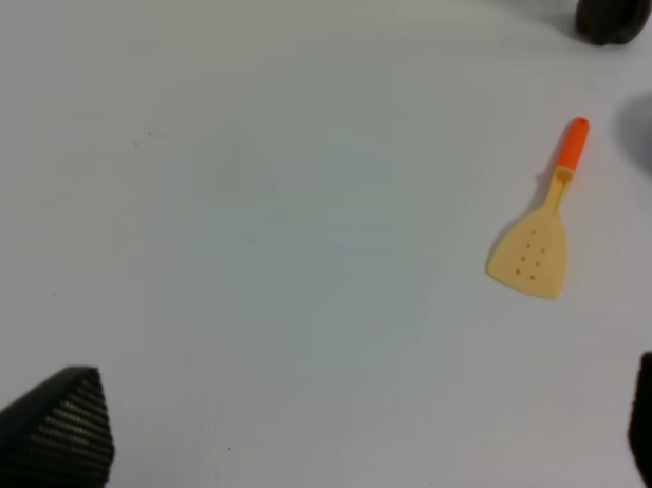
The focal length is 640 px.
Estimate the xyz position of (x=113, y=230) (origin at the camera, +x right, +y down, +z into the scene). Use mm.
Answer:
(-140, -9, 426)

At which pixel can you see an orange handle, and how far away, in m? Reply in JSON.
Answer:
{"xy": [573, 146], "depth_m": 0.443}

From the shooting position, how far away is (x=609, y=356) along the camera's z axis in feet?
1.150

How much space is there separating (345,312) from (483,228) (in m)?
0.108

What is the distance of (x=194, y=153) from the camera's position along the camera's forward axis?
470mm

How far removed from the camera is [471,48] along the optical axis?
21.16 inches

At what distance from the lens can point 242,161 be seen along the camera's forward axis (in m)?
0.463

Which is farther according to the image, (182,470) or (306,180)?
(306,180)

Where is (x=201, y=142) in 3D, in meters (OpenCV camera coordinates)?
(-0.093, -0.076, 0.479)

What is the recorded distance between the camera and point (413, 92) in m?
0.504

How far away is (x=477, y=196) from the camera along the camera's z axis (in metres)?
0.429

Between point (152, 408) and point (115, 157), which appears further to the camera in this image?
point (115, 157)

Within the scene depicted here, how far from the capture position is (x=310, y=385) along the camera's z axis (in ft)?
1.140

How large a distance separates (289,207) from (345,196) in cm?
3.9

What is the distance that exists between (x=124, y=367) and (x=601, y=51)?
0.437 m

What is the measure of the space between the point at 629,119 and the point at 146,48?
0.395 m

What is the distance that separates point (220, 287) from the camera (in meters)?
0.392
